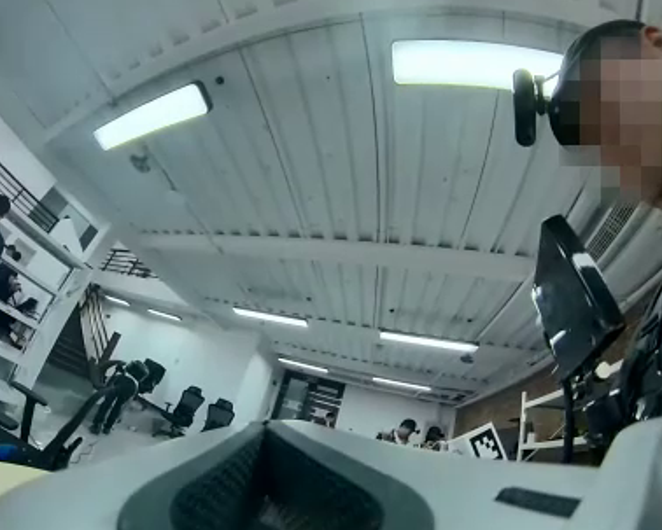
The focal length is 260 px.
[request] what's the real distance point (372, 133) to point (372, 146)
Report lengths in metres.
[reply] about 0.09 m
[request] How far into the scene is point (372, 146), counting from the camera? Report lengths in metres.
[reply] about 1.82 m
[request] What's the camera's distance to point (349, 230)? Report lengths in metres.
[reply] about 2.57 m
